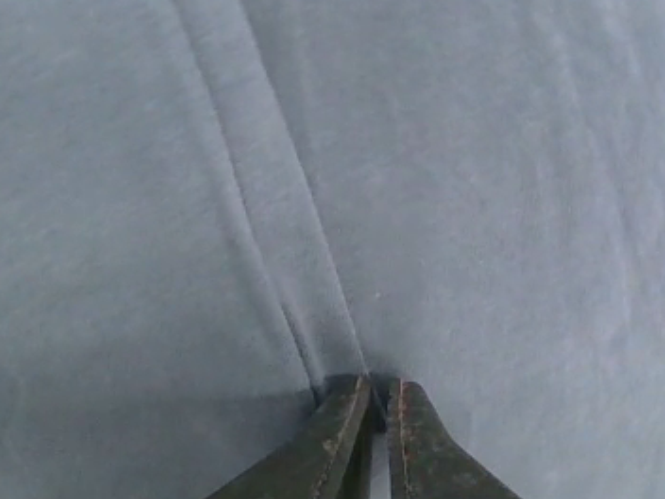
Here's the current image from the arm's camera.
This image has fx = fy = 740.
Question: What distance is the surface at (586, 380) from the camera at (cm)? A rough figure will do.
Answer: 16 centimetres

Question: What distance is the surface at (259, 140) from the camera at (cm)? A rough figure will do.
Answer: 13 centimetres

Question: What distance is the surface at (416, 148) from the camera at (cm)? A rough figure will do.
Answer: 14 centimetres

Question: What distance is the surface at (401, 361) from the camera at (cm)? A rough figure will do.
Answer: 15 centimetres

